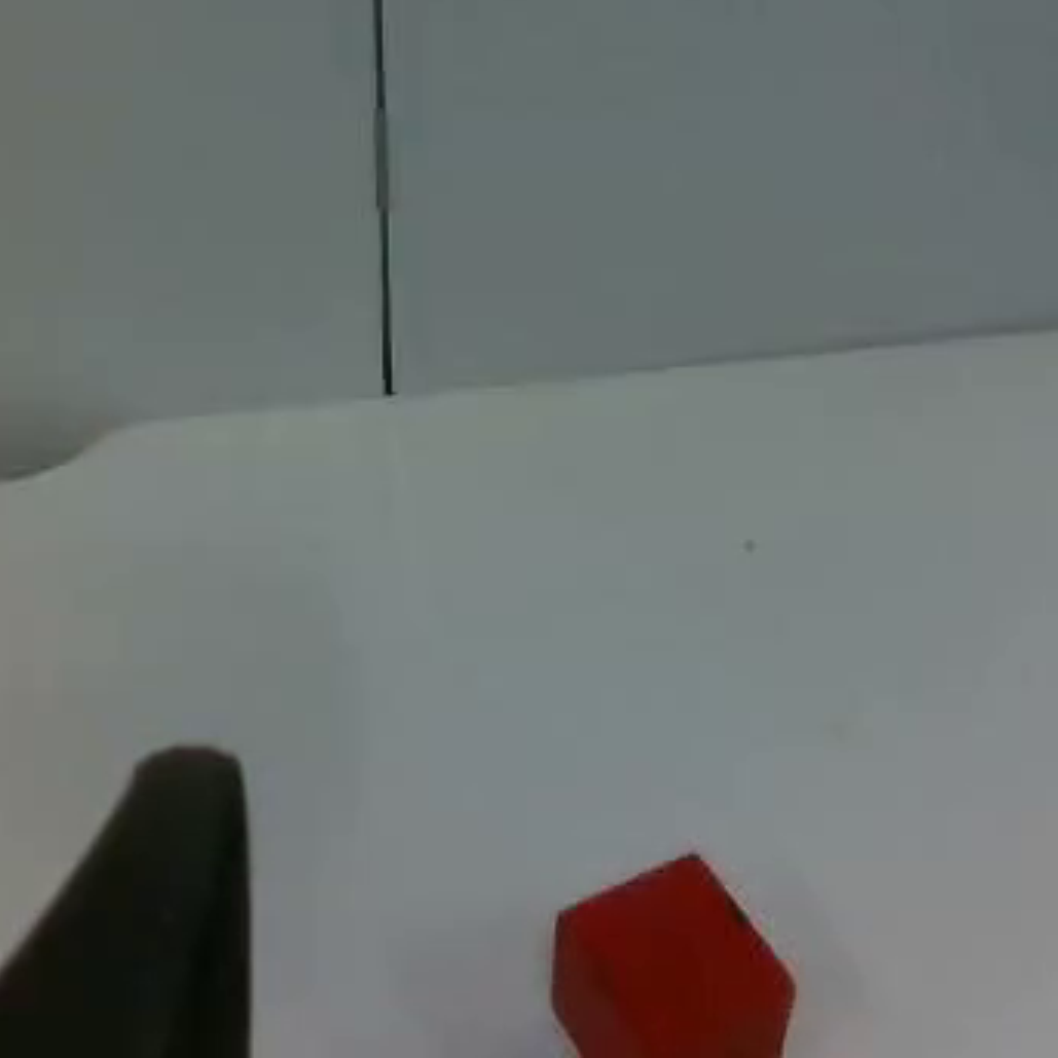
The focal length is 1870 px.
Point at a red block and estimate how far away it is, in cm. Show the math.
Position in the image: (667, 960)
Edges: (553, 956), (775, 956)
Size in pixels = 775 - 553 = 222 px
Physical size ≈ 6.5 cm
Distance from the camera = focal length · physical size / size in pixels = 1870 · 6.5 / 222 = 54.8 cm
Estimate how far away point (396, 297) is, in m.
0.785
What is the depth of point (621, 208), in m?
0.770
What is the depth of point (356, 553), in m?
0.745
